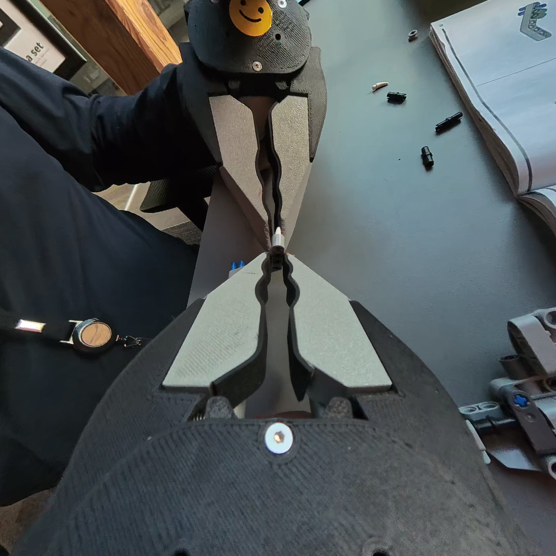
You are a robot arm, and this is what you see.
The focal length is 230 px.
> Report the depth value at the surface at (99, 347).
About 209 millimetres
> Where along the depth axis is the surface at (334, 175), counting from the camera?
About 201 millimetres
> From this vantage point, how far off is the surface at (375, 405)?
About 60 millimetres
